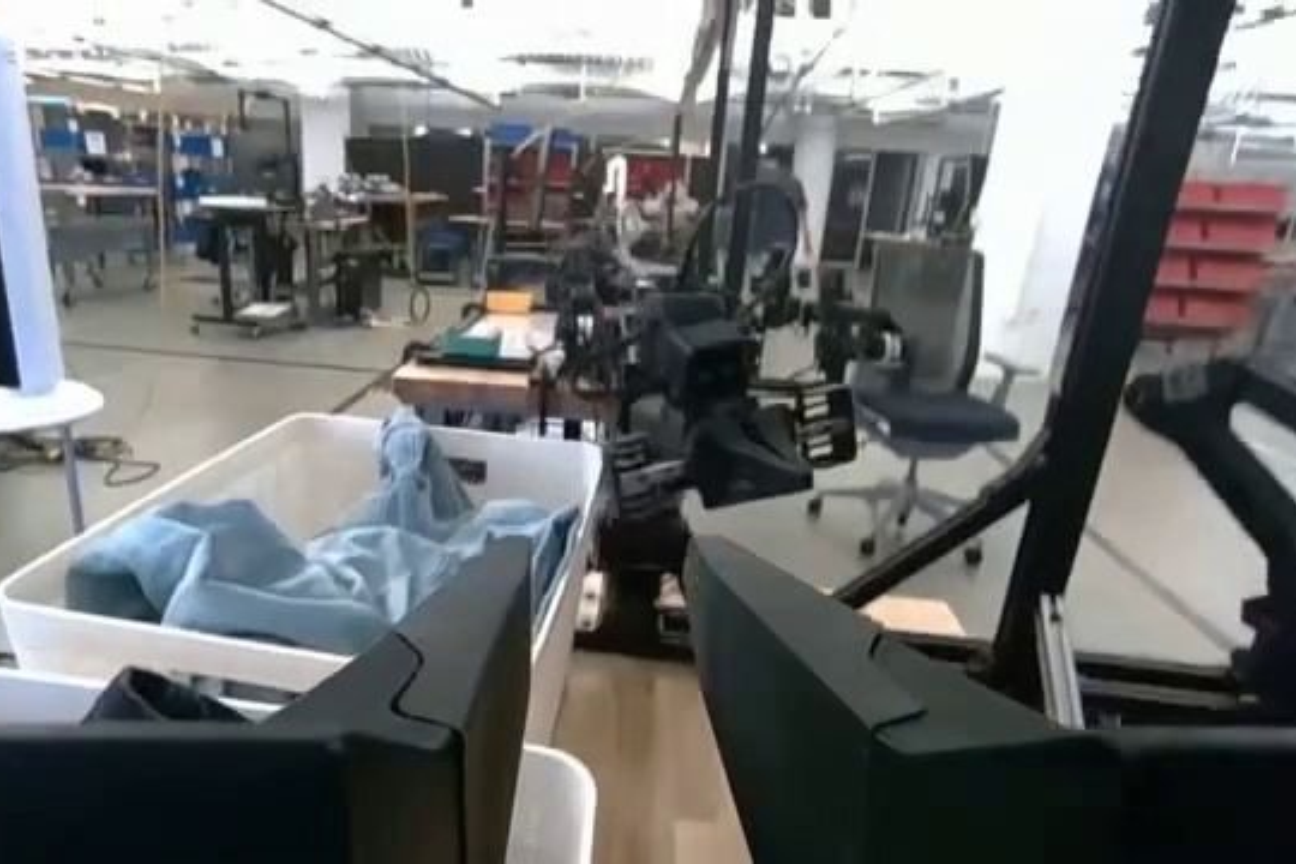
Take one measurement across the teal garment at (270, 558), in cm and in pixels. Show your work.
Real size ≈ 29.7 cm
Edges: (74, 607), (503, 501)
Size in the image = √((503 − 74)² + (607 − 501)²) = 442 px
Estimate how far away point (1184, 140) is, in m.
0.563
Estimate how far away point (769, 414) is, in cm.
51.7
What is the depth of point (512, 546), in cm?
9.9
